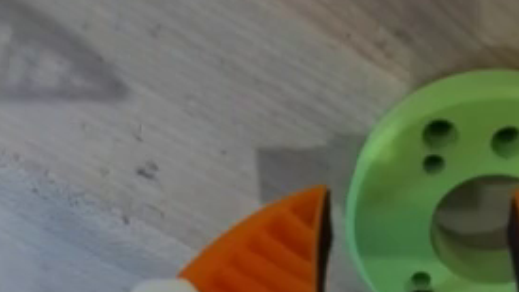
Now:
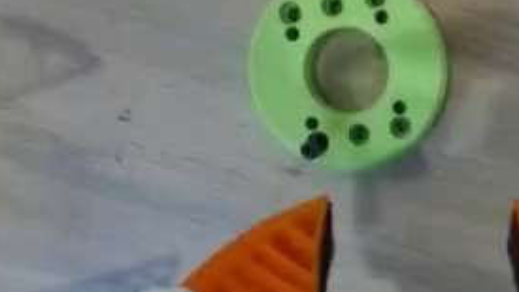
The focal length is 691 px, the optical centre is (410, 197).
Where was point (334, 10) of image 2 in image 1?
[506, 147]
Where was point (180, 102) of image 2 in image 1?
[235, 177]
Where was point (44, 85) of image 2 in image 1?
[29, 96]
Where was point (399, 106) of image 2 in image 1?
out of view
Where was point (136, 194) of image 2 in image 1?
[144, 268]
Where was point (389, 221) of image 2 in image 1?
out of view
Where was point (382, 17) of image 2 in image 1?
out of view
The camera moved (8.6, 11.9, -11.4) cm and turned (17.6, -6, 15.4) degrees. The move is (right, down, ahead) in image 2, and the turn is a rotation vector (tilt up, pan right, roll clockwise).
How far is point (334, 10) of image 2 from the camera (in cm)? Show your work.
Same point in image 1: (506, 147)
Lens distortion: small
Corrected for the turn = (506, 147) rotated by (-17.6, 6, -15.4) degrees = (595, 326)
Shift in y = 326 − 10 = 316 px
Pixels from centre = 326 − 197 = 129 px
Depth = (focal length × move down − pixels from centre × move ahead) / shift = (691 × 11.9 − 129 × (-11.4)) / 316 = (8222.9 − (-1470.6)) / 316 = 9693.5 / 316 = 30.7 cm
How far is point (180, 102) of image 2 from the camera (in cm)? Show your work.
Same point in image 1: (235, 177)
Lens distortion: small
Corrected for the turn = (235, 177) rotated by (-17.6, 6, -15.4) degrees = (334, 430)
Shift in y = 430 − 102 = 328 px
Pixels from centre = 430 − 197 = 233 px
Depth = (focal length × move down − pixels from centre × move ahead) / shift = (691 × 11.9 − 233 × (-11.4)) / 328 = (8222.9 − (-2656.2)) / 328 = 10879.1 / 328 = 33.2 cm
